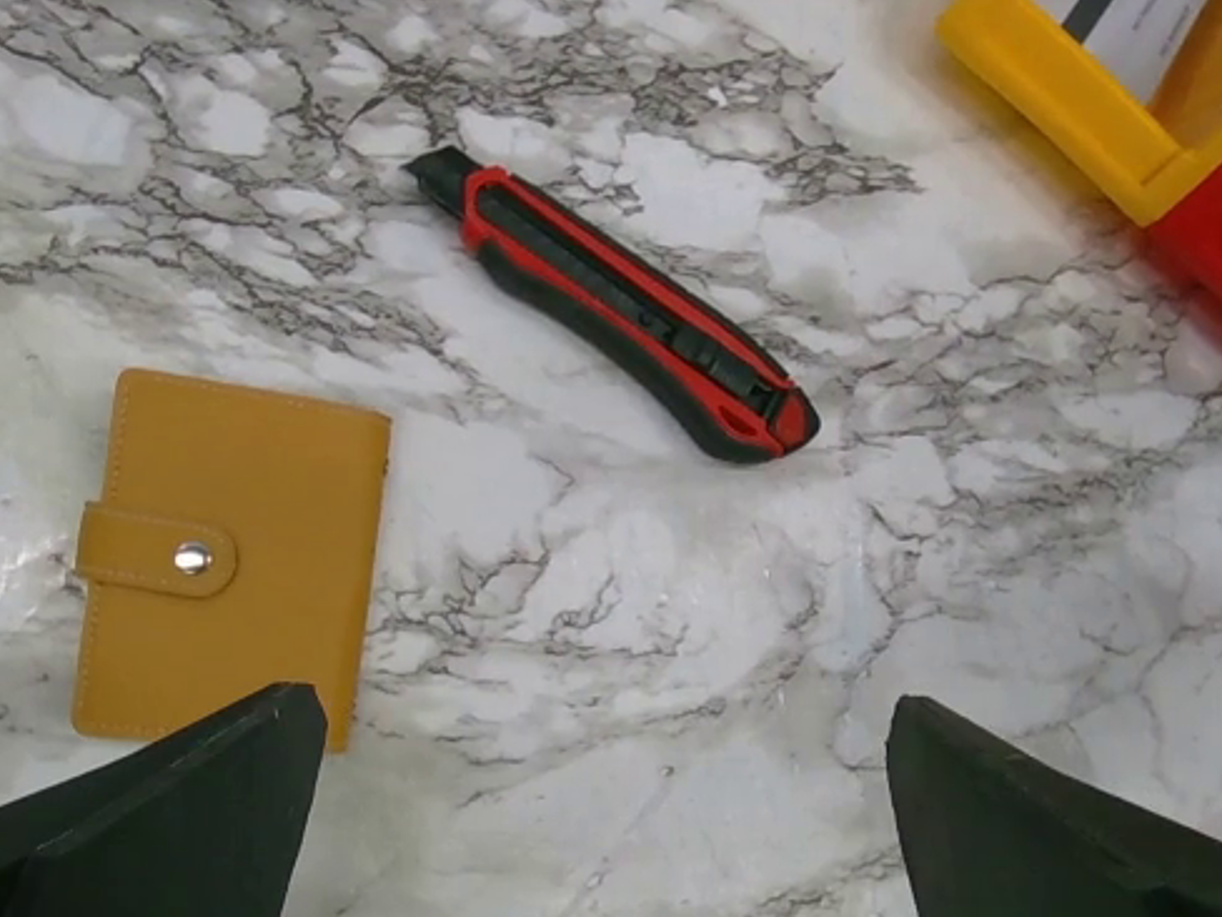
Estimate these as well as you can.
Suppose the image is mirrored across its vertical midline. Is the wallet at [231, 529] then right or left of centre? Right
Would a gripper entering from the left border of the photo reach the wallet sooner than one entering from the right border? Yes
